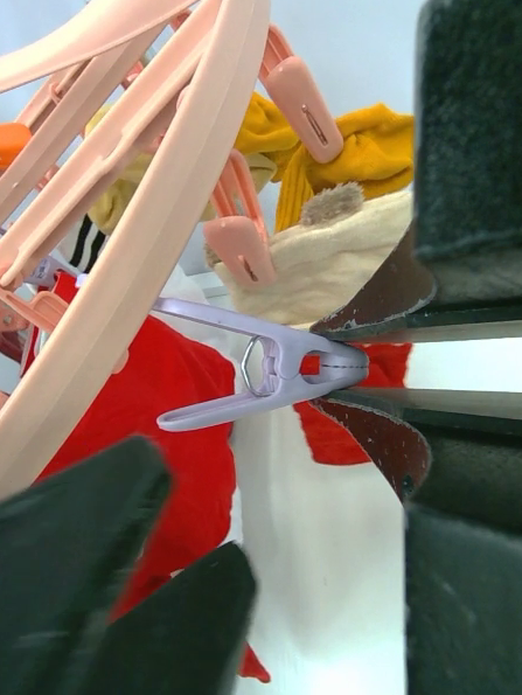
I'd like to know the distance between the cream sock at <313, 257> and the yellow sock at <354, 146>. 54 mm.
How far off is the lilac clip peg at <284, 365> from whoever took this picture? 118 mm.
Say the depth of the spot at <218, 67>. 118 mm.
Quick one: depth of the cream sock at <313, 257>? 190 mm.
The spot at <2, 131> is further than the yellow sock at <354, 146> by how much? 50 mm.
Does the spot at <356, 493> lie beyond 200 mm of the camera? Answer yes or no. Yes.
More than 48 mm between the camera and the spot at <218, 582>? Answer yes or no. Yes.
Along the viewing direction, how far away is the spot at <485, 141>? 31 mm.
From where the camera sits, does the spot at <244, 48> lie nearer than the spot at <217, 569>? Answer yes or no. No.
